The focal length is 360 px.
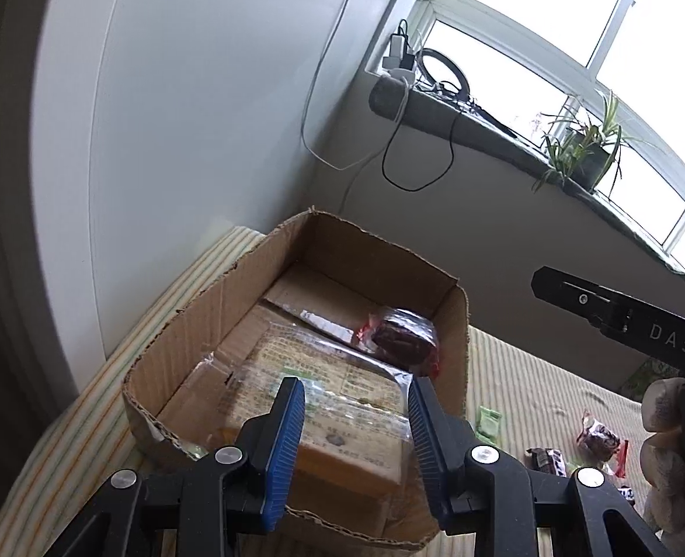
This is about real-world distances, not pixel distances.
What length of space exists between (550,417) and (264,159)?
1.437ft

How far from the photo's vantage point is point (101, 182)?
0.152 m

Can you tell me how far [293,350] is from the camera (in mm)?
221

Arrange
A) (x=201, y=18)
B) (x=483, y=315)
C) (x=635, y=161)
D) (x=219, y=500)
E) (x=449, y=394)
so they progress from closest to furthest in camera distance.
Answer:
(x=219, y=500) < (x=201, y=18) < (x=449, y=394) < (x=483, y=315) < (x=635, y=161)

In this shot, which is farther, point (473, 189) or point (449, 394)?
point (473, 189)

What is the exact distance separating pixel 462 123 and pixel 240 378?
64.5 cm

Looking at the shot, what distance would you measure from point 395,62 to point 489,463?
0.829 metres

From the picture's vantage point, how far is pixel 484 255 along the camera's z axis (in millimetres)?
754

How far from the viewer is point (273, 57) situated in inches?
10.79

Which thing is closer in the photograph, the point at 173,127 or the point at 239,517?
the point at 239,517

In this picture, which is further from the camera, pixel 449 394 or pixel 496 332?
pixel 496 332

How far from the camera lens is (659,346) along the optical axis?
0.102 meters

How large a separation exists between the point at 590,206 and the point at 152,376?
83.0cm

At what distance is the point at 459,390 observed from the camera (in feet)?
0.735

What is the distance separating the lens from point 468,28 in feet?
3.576

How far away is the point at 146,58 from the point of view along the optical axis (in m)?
0.134

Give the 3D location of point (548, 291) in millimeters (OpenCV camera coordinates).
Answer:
(111, 6, 172)

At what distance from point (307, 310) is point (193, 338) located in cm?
12.4

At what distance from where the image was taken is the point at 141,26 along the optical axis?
0.382 feet

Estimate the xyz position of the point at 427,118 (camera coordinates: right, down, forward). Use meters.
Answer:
(0.165, -0.316, 0.648)

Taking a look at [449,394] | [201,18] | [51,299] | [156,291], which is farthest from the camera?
[156,291]

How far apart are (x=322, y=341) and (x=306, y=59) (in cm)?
31.3

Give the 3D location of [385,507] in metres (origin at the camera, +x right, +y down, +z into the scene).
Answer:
(0.025, 0.137, 0.184)
